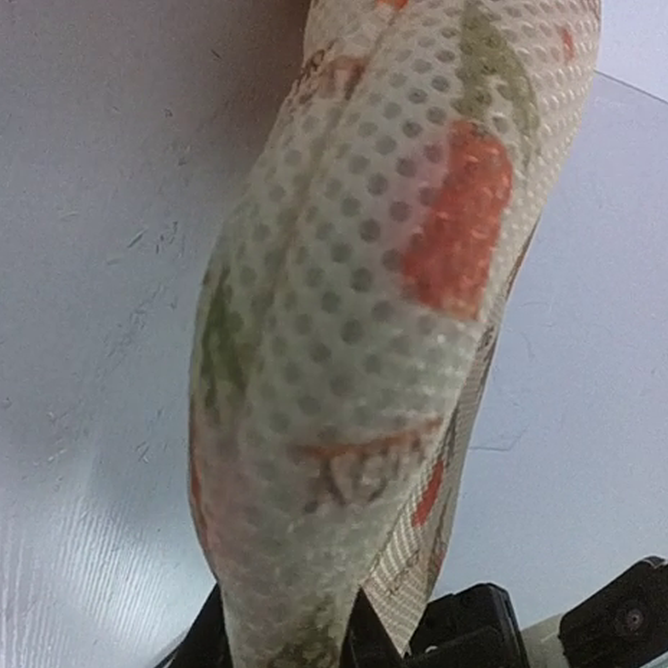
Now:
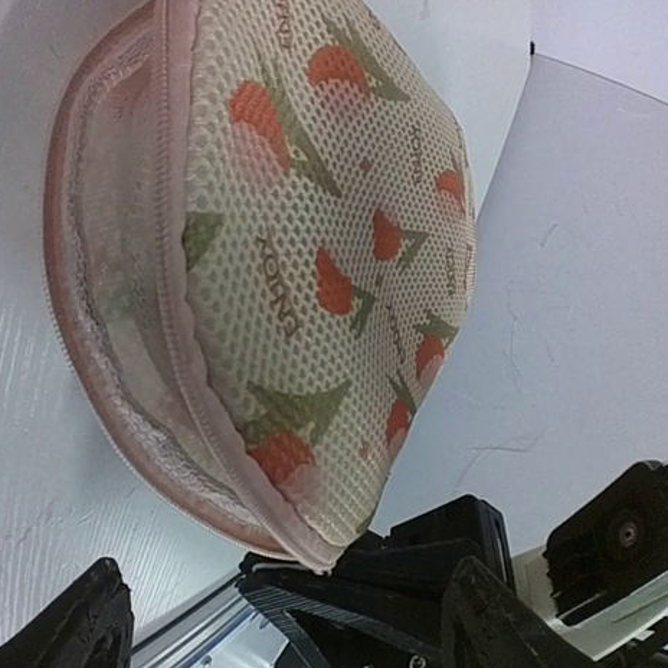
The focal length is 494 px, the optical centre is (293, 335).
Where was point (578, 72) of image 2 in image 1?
hidden
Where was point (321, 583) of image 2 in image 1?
moved
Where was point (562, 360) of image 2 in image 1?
[542, 357]
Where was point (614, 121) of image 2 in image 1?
[592, 111]
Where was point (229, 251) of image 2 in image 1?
moved
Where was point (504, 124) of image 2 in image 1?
hidden
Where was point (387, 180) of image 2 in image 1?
hidden
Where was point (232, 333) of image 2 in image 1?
moved
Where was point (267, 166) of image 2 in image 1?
moved
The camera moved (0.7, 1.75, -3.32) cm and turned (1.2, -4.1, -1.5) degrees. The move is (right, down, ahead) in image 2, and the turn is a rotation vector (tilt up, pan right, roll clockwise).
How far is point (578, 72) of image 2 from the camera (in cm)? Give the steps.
In image 1: hidden, so can't triangulate
Depth by eye ≈ 64.8 cm
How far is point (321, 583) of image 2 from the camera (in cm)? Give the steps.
In image 1: it moved, so can't triangulate
Depth by eye ≈ 12.7 cm
